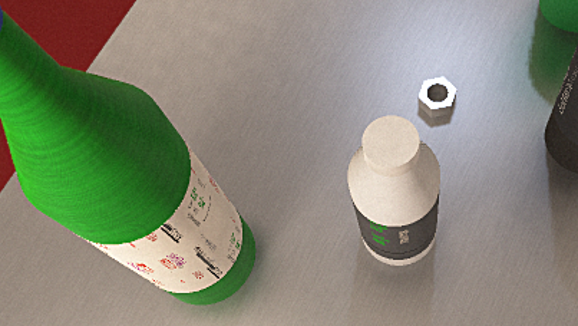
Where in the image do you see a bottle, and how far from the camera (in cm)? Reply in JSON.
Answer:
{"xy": [82, 141], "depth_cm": 28.5}

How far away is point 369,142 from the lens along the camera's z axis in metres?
0.344

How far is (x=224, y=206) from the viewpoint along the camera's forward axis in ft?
1.357

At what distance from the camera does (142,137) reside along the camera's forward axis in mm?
308

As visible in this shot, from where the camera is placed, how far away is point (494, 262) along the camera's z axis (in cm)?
45.1

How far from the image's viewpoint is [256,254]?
1.595 feet
